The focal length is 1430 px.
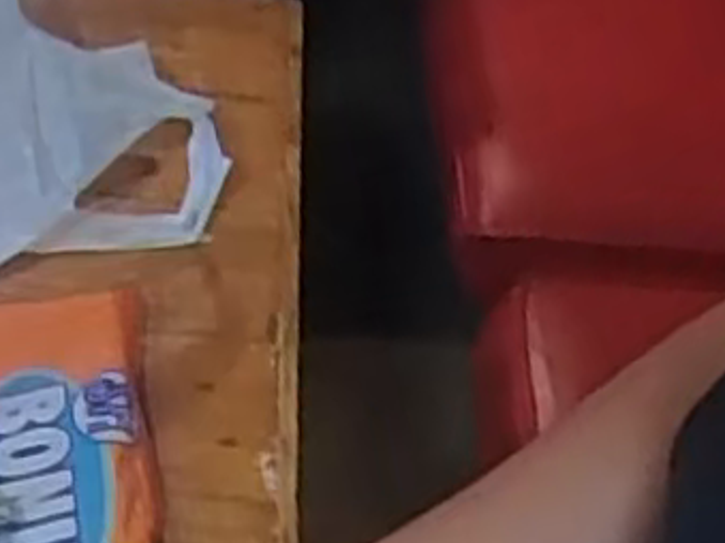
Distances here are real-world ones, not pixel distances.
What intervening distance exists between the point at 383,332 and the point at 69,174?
3.501 ft

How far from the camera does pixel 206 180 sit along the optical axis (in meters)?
0.577

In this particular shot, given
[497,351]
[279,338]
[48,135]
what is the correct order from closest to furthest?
[48,135]
[279,338]
[497,351]

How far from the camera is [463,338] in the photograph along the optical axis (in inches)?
63.00

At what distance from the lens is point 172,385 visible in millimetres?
545

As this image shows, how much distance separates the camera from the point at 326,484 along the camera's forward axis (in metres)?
1.585

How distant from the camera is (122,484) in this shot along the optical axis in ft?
1.567

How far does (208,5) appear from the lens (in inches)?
27.34

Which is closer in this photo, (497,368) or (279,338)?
(279,338)

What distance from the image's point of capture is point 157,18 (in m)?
0.689

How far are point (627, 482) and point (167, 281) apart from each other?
251mm

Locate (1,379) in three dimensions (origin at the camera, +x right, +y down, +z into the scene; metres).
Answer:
(-0.131, 0.040, 0.509)

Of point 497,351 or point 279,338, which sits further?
point 497,351

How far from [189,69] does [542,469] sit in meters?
0.347

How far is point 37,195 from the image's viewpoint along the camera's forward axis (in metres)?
0.513

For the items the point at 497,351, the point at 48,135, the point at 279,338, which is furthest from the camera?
the point at 497,351

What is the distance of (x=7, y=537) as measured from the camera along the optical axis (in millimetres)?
469

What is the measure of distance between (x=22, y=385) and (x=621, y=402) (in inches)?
8.71

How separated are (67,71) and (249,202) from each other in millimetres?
125

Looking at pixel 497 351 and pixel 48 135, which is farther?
pixel 497 351

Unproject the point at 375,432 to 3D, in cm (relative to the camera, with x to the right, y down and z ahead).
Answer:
(1.1, 17.7, 159.4)

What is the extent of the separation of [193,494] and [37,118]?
5.83 inches

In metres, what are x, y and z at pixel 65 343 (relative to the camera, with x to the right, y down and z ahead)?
(-0.109, 0.027, 0.516)
